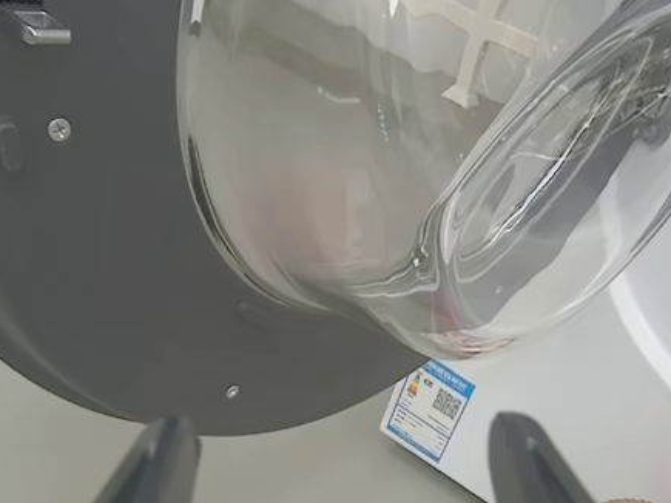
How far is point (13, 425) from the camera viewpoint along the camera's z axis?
64.6 centimetres

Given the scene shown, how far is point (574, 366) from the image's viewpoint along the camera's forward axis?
68.9 cm

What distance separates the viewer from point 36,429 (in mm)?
647

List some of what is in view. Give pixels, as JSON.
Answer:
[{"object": "door", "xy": [3, 209]}]

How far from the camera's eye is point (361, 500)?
0.687 meters

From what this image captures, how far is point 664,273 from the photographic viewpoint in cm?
61.5

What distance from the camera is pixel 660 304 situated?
2.037 feet
